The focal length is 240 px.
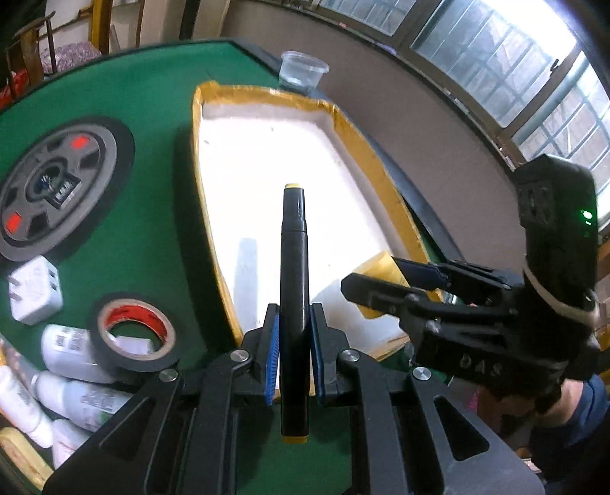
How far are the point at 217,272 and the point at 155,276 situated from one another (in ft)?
0.21

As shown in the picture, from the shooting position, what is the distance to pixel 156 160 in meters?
0.19

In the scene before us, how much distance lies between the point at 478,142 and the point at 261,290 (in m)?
0.89

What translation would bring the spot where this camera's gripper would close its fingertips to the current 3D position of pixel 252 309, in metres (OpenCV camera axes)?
(-0.030, 0.006, 0.033)

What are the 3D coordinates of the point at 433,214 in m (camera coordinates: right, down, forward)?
(0.208, -0.057, 0.304)

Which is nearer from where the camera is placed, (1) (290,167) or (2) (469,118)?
(1) (290,167)

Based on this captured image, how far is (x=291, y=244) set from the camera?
0.12 meters

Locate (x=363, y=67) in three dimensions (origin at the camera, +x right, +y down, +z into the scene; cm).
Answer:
(29.3, -78.9, 74.2)

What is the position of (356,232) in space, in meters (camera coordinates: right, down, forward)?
(0.062, -0.021, 0.230)

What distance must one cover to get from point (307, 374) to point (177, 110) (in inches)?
12.34

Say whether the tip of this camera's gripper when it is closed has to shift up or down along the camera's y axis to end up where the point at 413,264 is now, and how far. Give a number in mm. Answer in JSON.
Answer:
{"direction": "up", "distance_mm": 26}

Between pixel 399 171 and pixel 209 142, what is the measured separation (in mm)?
267

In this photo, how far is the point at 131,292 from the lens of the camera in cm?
13.9

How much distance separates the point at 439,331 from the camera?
83 mm

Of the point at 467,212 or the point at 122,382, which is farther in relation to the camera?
the point at 467,212

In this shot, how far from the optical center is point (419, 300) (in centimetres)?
10.7

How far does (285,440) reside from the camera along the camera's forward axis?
94 mm

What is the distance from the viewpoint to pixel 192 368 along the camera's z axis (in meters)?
0.13

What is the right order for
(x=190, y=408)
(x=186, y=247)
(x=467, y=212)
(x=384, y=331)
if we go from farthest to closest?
(x=467, y=212)
(x=384, y=331)
(x=186, y=247)
(x=190, y=408)

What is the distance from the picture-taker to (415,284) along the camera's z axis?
0.515ft

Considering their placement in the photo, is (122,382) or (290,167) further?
(290,167)

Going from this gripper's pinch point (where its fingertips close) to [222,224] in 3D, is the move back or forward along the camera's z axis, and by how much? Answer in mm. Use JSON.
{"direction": "forward", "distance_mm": 54}

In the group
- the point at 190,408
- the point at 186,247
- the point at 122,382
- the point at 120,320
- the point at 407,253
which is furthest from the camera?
the point at 407,253

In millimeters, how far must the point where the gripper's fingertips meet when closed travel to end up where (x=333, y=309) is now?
65

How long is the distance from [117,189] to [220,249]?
0.390 feet

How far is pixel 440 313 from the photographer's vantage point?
0.315 ft

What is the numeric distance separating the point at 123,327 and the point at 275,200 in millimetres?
166
